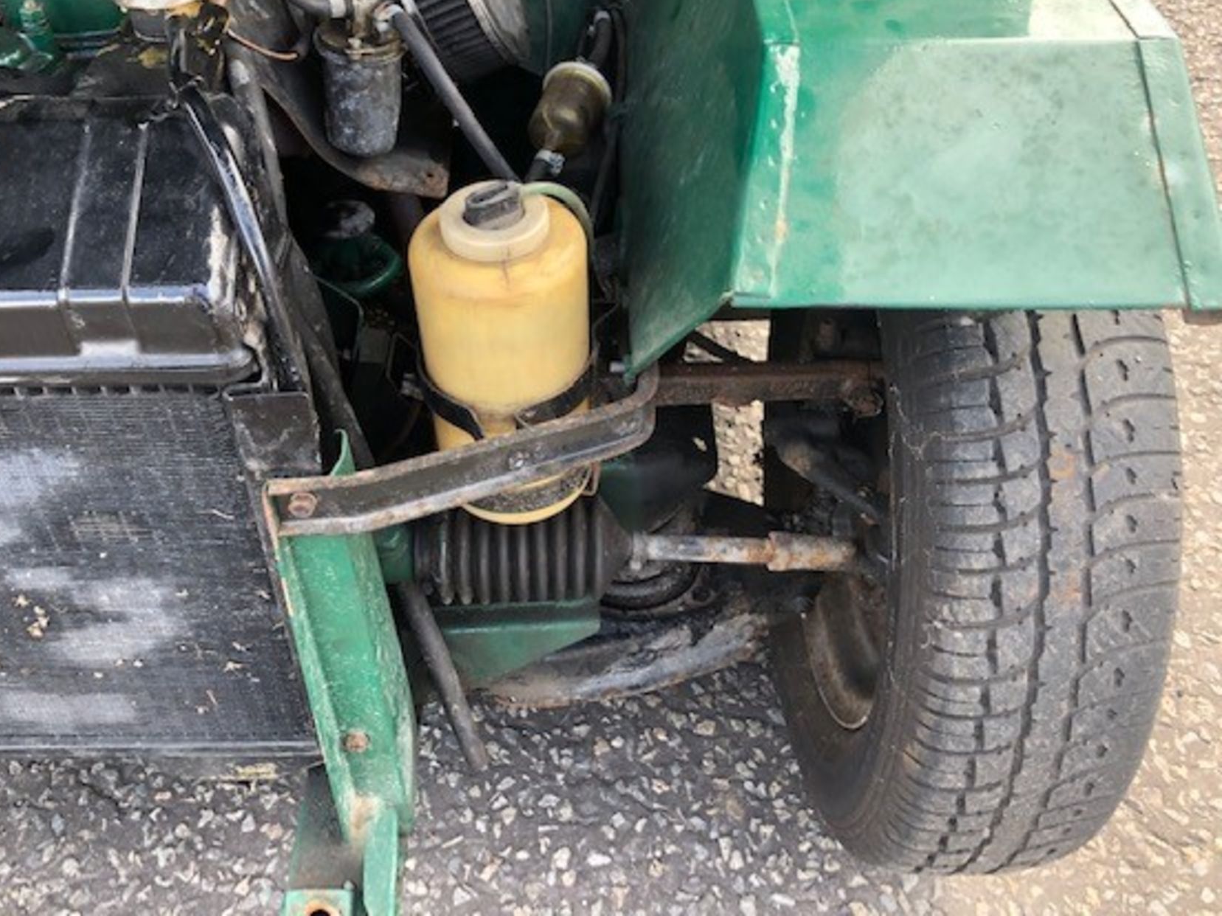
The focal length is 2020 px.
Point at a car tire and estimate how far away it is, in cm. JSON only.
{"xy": [997, 597], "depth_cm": 128.5}
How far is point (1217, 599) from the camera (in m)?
1.839
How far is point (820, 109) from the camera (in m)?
1.150
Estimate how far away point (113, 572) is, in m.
1.317
